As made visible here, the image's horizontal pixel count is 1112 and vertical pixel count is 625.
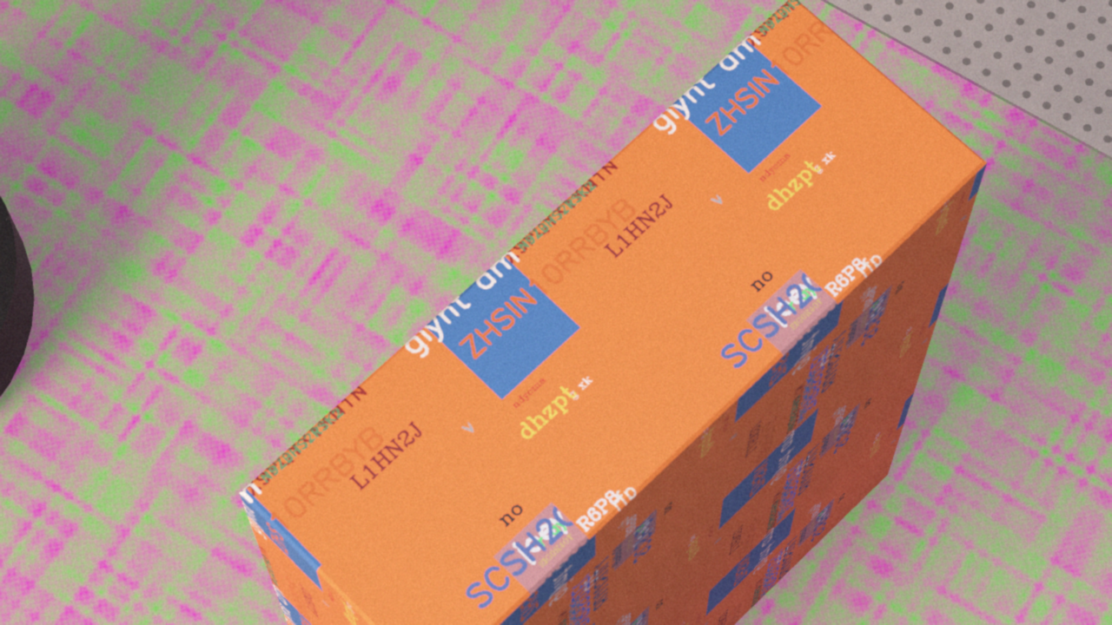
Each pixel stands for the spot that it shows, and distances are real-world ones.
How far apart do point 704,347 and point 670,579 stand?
0.313 feet

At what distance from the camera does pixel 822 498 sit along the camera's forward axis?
0.72m

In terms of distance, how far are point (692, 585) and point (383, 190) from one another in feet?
0.64

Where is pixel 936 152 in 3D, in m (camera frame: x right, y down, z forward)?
(0.082, -0.035, 0.582)

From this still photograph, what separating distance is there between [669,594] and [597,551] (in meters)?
0.10

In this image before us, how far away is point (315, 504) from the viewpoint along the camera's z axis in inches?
21.78

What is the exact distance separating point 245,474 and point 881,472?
182mm

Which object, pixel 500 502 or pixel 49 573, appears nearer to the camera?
pixel 500 502

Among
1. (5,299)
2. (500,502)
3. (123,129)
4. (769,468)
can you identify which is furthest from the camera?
(123,129)

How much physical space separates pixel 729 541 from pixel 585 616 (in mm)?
74

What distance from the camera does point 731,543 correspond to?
66.9 centimetres

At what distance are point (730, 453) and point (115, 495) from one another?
0.804 ft

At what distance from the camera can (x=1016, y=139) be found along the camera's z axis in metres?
0.81

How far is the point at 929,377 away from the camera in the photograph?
785mm

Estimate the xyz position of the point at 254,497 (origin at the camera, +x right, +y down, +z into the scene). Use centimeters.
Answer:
(-6.2, 3.8, 55.4)

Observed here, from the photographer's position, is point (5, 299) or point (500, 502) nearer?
point (500, 502)

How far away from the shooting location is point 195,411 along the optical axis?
784 millimetres

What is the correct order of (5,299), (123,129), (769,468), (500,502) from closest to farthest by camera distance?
(500,502) < (769,468) < (5,299) < (123,129)

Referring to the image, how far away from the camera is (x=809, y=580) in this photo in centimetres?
76.2

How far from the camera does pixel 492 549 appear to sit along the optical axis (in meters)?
0.55

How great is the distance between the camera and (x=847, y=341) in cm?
60.4

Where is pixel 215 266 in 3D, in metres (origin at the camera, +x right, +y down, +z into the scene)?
(-0.102, -0.014, 0.801)
